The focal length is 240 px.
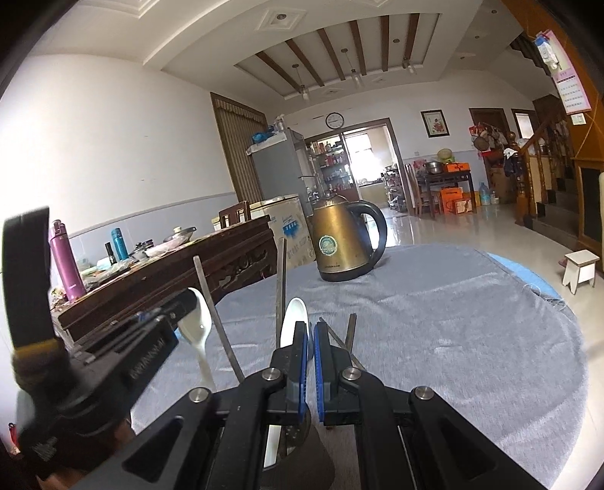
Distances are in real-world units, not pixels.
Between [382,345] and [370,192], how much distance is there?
4.920 m

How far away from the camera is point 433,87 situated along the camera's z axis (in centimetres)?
337.5

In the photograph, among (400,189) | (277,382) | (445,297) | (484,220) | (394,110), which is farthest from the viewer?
(400,189)

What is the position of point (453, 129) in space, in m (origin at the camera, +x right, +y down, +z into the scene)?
(2.957, -2.388, 3.551)

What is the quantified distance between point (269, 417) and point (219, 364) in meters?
0.366

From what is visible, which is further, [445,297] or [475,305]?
[445,297]

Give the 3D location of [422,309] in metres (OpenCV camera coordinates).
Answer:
(0.211, 0.109, 0.359)

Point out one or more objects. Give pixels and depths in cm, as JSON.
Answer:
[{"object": "white spoon", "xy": [198, 322], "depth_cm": 17.3}]

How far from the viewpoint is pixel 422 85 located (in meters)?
3.435

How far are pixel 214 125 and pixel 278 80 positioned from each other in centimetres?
141.3

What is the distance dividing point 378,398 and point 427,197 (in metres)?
4.474

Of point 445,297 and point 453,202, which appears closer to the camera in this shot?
point 445,297

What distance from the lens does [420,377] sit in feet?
0.732

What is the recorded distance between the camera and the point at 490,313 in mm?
271

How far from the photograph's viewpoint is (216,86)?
2.475 meters

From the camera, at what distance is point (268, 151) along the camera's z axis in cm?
302.6

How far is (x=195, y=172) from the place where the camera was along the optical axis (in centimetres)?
207.9

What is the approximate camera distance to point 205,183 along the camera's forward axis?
2.208m
